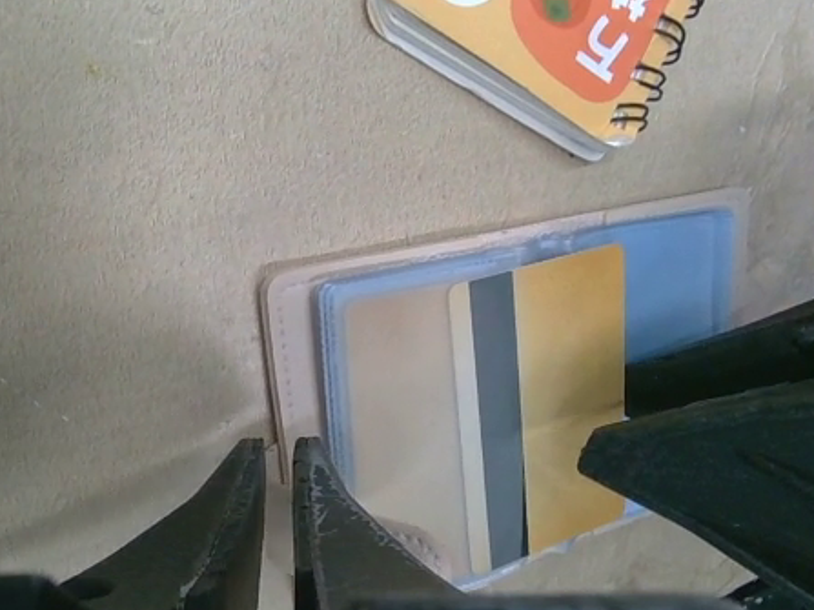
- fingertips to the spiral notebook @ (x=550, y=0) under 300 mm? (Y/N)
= Y
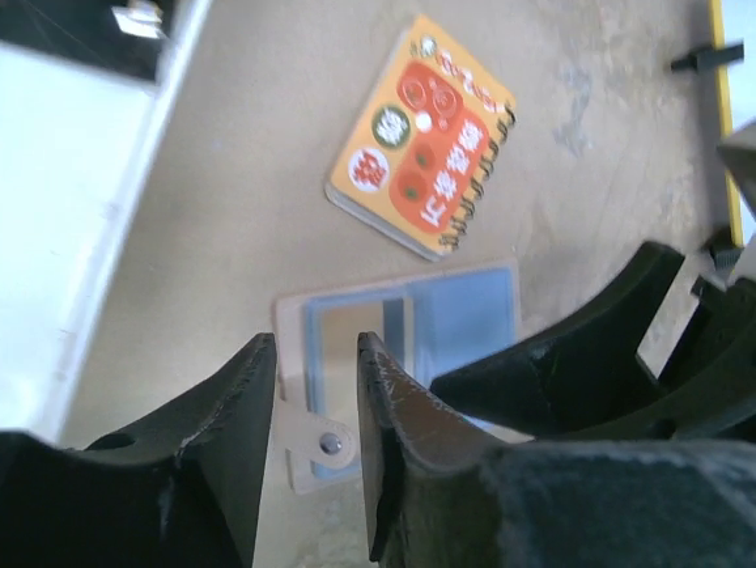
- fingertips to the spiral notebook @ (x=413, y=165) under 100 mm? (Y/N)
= N
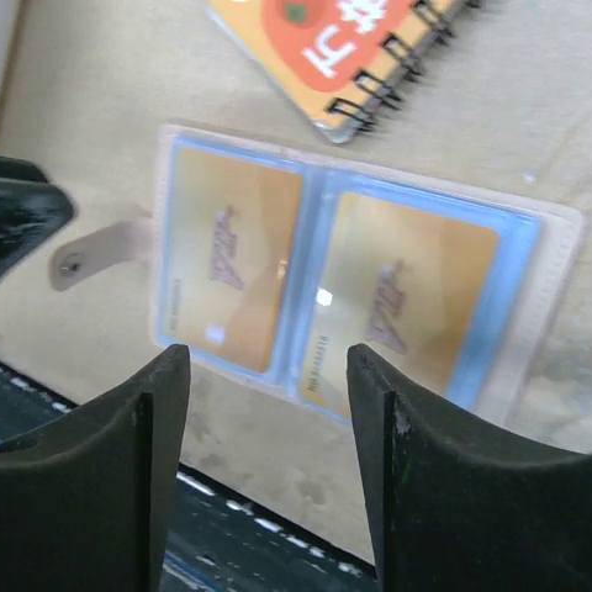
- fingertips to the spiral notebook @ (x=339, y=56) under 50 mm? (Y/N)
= N
